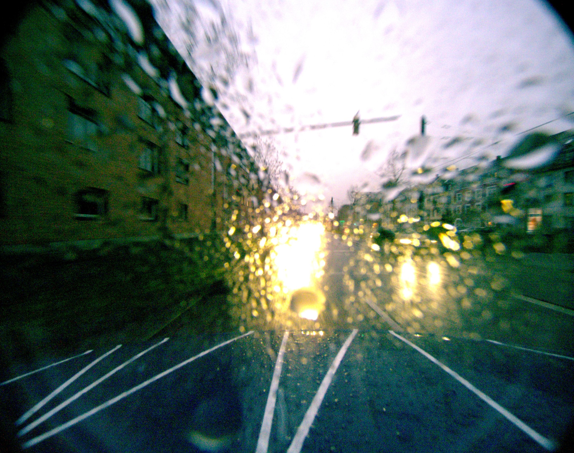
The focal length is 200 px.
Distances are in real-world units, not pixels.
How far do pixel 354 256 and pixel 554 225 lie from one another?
147 ft

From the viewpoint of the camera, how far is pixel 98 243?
10.1 meters

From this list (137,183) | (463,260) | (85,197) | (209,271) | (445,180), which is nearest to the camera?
(209,271)

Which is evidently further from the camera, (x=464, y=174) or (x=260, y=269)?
(x=464, y=174)

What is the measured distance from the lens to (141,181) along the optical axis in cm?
1271

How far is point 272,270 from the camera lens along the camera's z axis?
7415 millimetres

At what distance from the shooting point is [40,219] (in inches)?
308

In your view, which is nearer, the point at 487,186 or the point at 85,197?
the point at 85,197

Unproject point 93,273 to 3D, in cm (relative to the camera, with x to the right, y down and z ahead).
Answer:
(-571, 132, 591)

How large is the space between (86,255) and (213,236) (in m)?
13.6

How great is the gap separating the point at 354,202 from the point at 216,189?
2002 cm

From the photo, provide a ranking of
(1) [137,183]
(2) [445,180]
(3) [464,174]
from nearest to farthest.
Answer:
(1) [137,183] → (3) [464,174] → (2) [445,180]

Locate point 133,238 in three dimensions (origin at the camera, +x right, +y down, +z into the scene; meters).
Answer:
(-9.33, 0.62, 12.16)

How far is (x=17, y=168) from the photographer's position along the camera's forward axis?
7161 mm

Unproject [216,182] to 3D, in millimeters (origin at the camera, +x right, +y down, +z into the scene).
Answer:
(-8470, -5556, 23982)

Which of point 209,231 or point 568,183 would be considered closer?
point 209,231

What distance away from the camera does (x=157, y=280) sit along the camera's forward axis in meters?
5.10

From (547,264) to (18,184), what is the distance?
62.3 feet

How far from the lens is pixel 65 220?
8.66 m

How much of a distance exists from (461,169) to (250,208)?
203 ft

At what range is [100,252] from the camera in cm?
963

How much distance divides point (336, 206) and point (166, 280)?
4157 cm

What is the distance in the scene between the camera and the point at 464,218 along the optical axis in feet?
163
